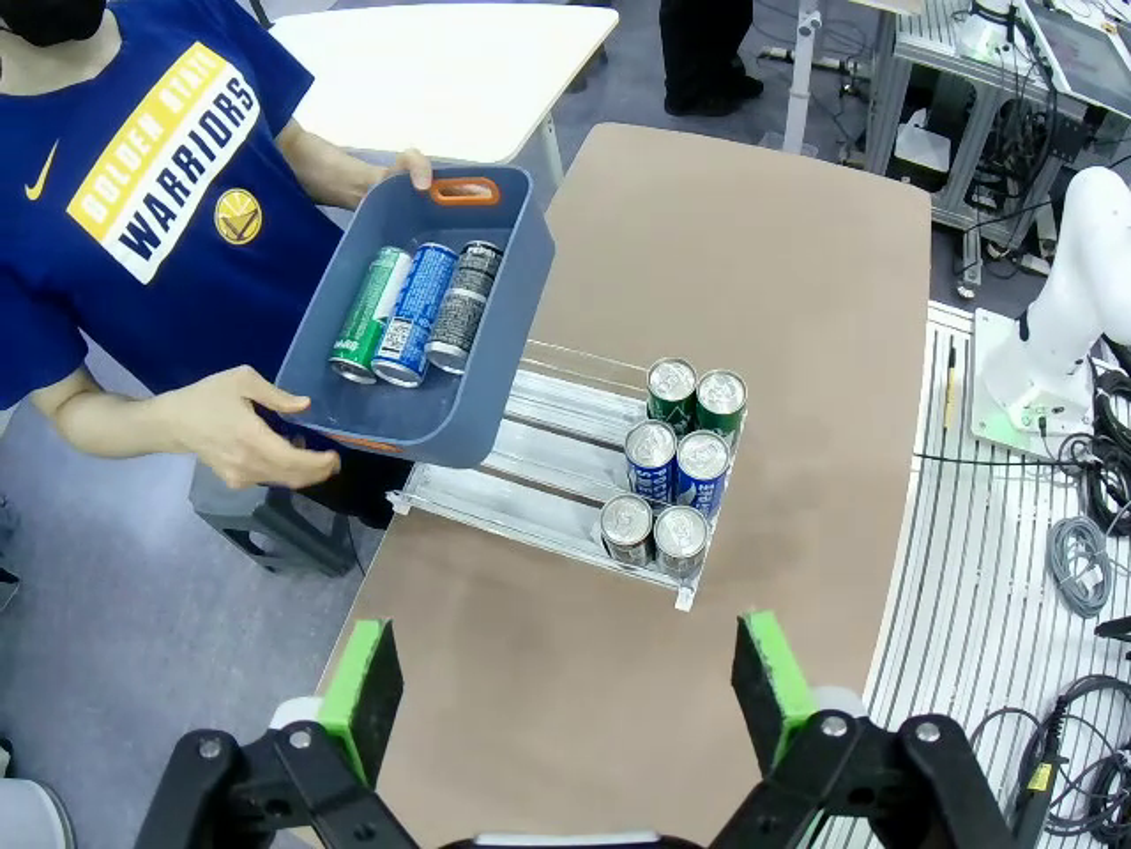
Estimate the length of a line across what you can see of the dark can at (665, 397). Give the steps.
Real span ≈ 4.7 cm
Endpoints: (649, 397), (695, 397)
Apparent span = 695 - 649 = 46 px
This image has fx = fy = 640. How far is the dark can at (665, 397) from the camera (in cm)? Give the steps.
Distance from the camera = focal length · real span / apparent span = 640 · 4.7 / 46 = 65.4 cm
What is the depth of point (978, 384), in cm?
86.6
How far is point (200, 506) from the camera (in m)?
1.381
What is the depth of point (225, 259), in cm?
60.4
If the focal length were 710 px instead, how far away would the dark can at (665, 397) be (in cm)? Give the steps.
Distance from the camera = focal length · real span / apparent span = 710 · 4.7 / 46 = 72.5 cm
